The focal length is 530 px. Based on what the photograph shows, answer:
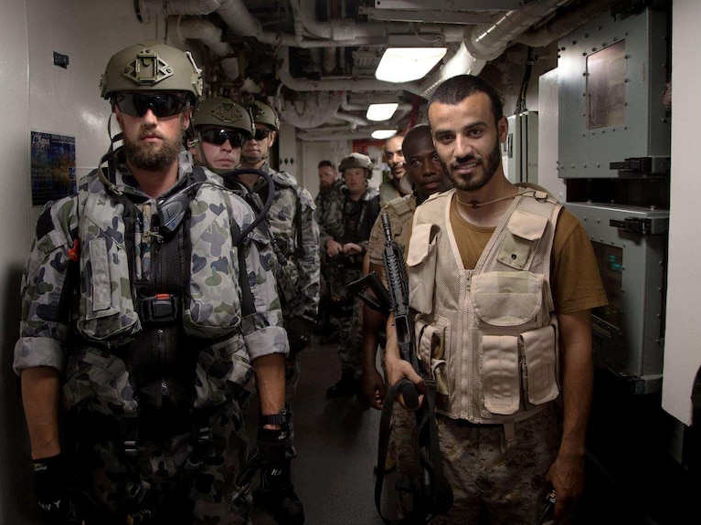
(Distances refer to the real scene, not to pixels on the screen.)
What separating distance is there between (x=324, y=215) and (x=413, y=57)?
1802 mm

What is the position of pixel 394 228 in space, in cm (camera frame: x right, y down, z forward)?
(22, -17, 264)

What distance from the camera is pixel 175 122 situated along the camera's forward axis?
1807 mm

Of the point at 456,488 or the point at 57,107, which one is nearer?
the point at 456,488

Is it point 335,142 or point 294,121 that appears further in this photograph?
point 335,142

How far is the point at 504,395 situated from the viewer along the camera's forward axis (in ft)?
5.19

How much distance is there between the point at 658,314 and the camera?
1.83 meters

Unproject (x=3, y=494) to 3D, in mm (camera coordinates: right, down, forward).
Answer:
(-1156, 773, 1726)

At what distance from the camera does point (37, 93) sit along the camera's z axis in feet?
6.43

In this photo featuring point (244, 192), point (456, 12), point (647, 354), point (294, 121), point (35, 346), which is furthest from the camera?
point (294, 121)

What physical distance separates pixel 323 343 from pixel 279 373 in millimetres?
4016

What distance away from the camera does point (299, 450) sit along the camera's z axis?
11.1 ft

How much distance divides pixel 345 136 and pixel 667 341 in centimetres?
946

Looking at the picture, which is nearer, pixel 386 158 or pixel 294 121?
pixel 386 158

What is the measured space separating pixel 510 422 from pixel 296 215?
199cm

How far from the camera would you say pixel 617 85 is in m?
1.97

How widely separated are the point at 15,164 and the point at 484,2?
2.27 meters

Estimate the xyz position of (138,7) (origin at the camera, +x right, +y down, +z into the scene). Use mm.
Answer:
(-1205, -1448, 2966)

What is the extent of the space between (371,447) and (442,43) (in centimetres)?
295

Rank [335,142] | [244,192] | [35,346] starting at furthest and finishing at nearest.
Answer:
[335,142], [244,192], [35,346]

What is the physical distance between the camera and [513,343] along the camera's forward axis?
5.13ft

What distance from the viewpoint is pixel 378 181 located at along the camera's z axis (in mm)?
12617

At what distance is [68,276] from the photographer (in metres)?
1.59
